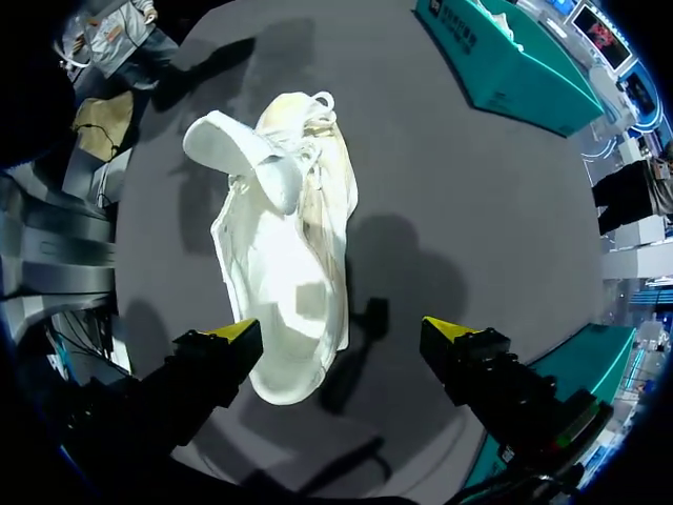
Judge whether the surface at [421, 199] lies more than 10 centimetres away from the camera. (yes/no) Yes.
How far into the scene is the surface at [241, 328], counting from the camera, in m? About 0.087 metres.
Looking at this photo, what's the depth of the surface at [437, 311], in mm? About 225 millimetres.
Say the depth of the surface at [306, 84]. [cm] About 26.2 centimetres.
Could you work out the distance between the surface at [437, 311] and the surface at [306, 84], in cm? About 34.6 centimetres.
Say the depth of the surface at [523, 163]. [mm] About 246 millimetres.
